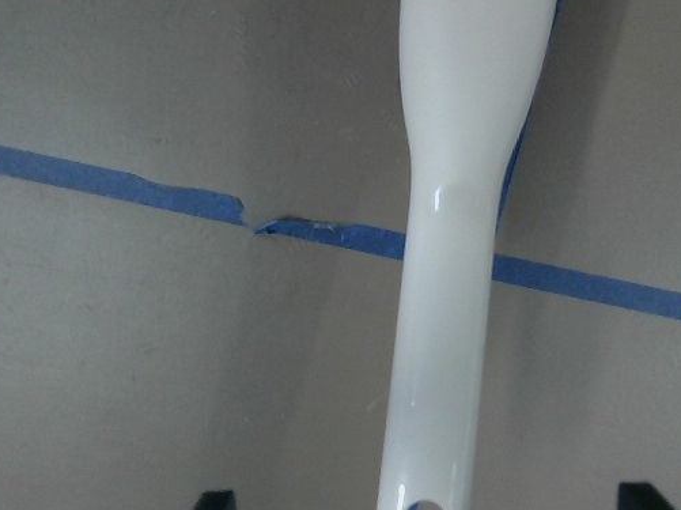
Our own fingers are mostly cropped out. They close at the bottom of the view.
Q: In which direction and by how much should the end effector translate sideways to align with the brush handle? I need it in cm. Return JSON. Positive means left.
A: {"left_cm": -1.3}
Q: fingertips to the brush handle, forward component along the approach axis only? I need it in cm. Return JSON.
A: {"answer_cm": 0.6}
